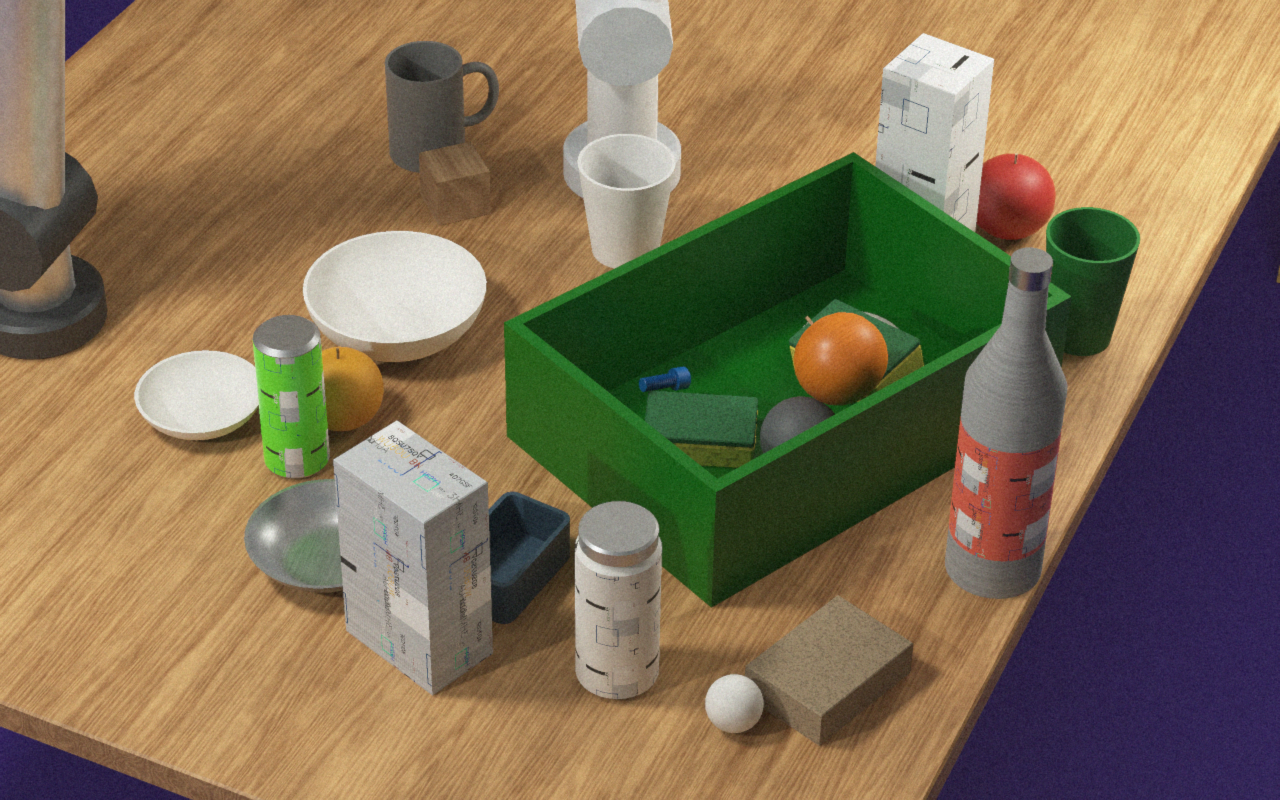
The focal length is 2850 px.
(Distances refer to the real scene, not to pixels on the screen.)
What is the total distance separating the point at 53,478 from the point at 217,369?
0.564ft

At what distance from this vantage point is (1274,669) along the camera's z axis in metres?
3.16

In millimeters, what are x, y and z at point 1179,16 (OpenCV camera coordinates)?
(541, -385, 2857)

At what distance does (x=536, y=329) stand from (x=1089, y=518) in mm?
1238

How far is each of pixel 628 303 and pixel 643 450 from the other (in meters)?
0.20

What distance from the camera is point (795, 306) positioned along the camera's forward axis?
2.48m

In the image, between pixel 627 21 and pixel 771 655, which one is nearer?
pixel 771 655

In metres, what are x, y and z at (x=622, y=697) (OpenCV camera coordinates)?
(-0.013, 0.221, 2.113)

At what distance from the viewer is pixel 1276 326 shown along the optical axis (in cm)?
362.9

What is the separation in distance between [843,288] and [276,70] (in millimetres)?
631

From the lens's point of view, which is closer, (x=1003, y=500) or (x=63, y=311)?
(x=1003, y=500)

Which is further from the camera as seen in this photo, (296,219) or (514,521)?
(296,219)

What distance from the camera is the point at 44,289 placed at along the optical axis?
7.877 feet

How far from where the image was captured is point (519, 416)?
2.32 m

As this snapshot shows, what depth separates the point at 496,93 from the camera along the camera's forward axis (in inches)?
104.16

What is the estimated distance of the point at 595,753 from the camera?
6.824ft

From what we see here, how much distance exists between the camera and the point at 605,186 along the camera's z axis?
245.8 centimetres
